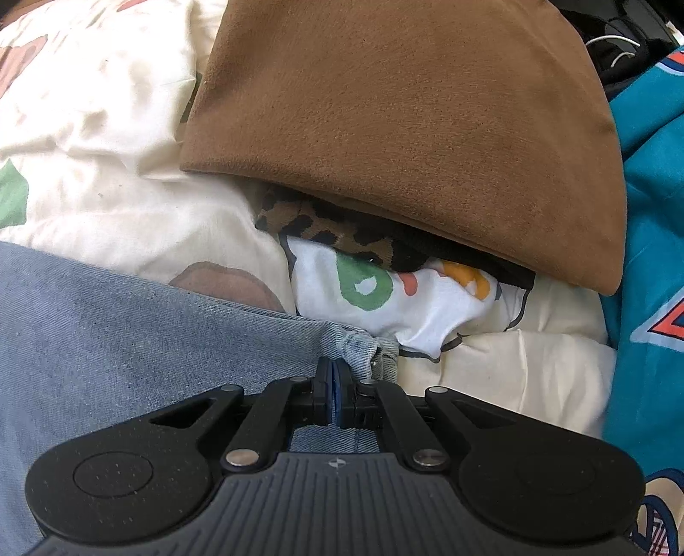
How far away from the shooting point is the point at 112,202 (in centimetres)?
16.4

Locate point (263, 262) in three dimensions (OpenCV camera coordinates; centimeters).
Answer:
(-4.4, -1.7, 17.8)

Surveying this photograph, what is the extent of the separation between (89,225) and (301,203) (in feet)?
0.465

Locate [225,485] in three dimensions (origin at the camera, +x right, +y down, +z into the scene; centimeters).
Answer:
(-2.1, 3.6, 4.8)

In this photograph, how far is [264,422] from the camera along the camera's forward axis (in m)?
0.072

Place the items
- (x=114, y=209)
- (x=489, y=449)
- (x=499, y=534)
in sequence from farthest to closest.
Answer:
(x=114, y=209)
(x=489, y=449)
(x=499, y=534)

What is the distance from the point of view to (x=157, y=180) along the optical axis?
0.173 meters

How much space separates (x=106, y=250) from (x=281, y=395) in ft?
0.497

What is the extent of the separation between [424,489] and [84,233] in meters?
0.221

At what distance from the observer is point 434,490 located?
0.158ft

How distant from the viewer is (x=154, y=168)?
0.176 metres

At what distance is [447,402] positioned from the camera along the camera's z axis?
84 millimetres

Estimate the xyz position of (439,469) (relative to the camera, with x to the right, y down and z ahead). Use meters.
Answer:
(0.020, 0.035, 0.054)

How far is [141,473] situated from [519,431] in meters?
0.083

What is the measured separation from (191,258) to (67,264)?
3.18 inches

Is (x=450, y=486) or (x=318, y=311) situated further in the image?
(x=318, y=311)

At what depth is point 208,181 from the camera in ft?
0.583

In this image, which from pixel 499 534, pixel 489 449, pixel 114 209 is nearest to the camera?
pixel 499 534

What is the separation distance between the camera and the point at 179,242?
165mm

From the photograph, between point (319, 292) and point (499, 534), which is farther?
point (319, 292)

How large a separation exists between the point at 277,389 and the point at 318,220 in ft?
0.368

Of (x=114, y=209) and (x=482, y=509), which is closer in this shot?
(x=482, y=509)

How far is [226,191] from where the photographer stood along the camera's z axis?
0.587ft
